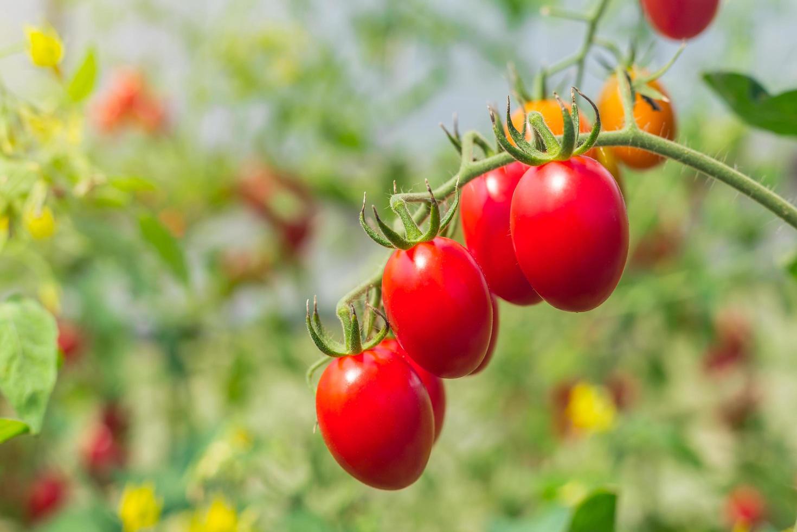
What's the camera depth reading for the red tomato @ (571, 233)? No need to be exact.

The red tomato @ (571, 233) appears at a camera distance of 27 cm.

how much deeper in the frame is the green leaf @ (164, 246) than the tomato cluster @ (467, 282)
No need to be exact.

How much farther the green leaf @ (164, 246) is than the tomato cluster @ (467, 282) from the camera: 13 cm.

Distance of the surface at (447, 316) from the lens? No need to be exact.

The camera is separated from the surface at (447, 316) by 28 cm.

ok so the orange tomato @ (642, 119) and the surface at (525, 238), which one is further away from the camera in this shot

Comparing how far the orange tomato @ (642, 119) and the surface at (525, 238) are from the camera, the farther is the orange tomato @ (642, 119).

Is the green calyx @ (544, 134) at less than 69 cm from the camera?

yes

